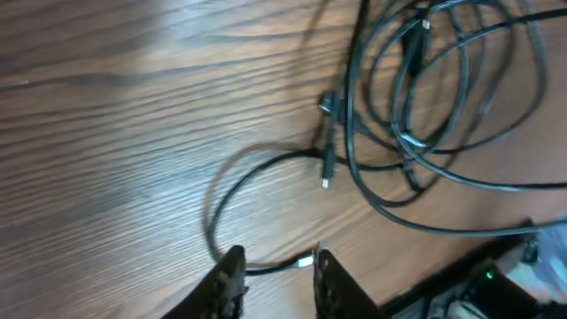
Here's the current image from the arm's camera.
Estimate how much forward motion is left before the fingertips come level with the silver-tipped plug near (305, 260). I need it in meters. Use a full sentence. Moving straight along its axis, the tool tip reaches the level of the silver-tipped plug near (305, 260) after 0.132 m.
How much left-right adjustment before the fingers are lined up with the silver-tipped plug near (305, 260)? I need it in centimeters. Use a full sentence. For the fingers to line up with the silver-tipped plug near (305, 260), the hand should shift 2.0 cm right.
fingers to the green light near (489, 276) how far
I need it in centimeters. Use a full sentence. The distance from the fingertips to the green light near (489, 276) is 44.5 cm.
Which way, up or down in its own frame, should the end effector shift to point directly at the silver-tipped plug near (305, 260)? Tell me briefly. The gripper should go down.
